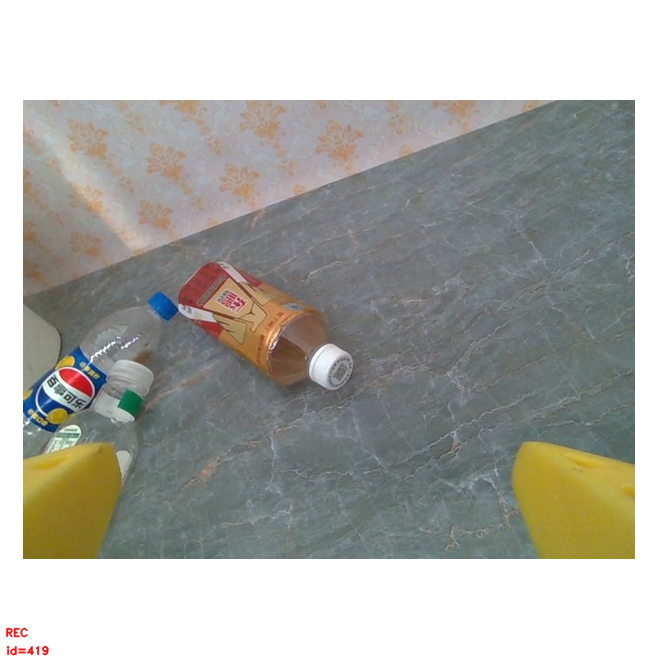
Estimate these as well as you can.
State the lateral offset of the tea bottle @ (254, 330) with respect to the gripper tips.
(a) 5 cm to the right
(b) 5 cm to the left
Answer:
b
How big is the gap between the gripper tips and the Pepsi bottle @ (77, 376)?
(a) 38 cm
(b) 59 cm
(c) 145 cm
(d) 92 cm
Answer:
a
